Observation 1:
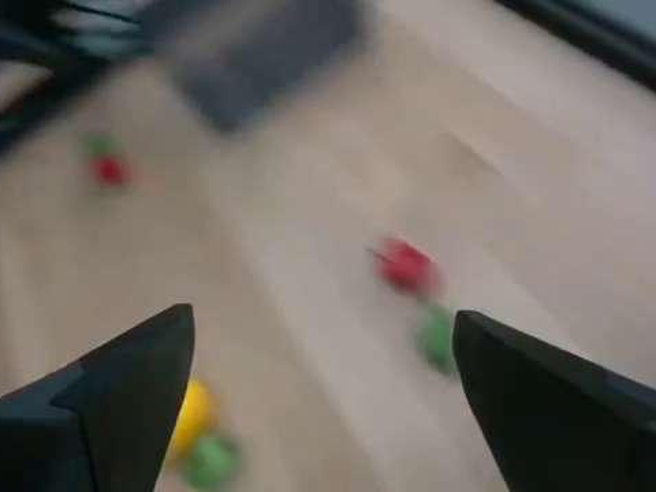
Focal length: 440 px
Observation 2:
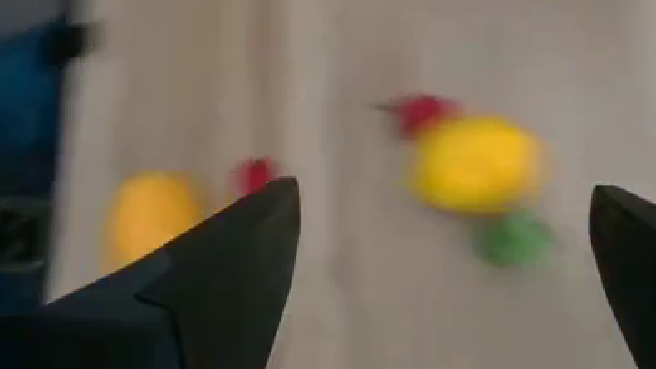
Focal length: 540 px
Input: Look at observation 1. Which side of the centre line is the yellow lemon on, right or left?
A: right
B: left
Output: B: left
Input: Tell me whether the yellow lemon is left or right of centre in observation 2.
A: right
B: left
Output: A: right
